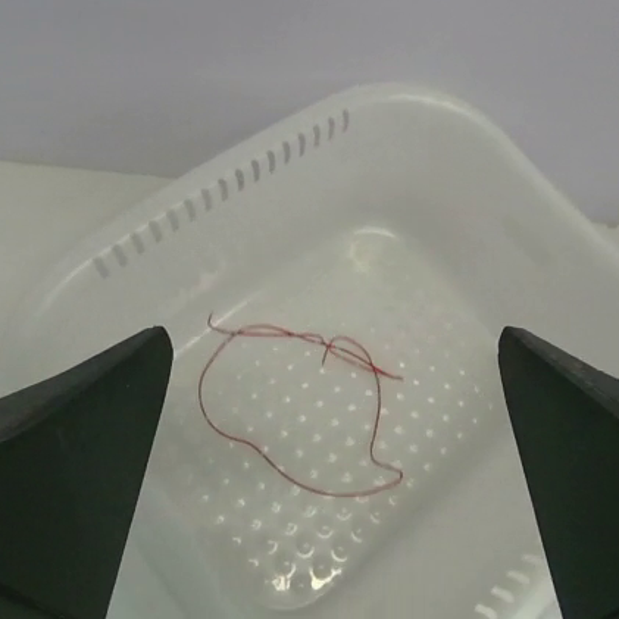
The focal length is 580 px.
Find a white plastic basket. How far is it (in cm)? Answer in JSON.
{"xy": [383, 218], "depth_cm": 49.4}
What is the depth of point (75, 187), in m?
0.50
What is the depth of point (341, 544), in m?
0.41
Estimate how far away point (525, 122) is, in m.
0.43
